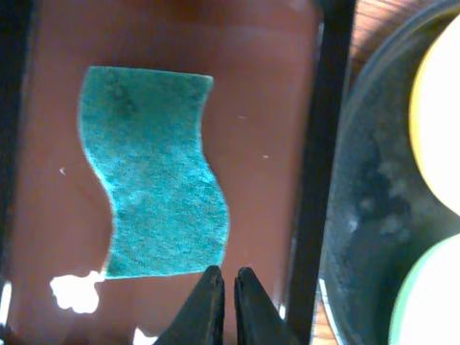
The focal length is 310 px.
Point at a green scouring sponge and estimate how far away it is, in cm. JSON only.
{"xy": [141, 109], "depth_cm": 19.1}
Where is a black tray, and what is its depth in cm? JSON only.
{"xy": [390, 220], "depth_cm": 24.5}
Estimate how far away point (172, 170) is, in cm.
19.7
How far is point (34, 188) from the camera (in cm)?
17.7
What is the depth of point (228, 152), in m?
0.206
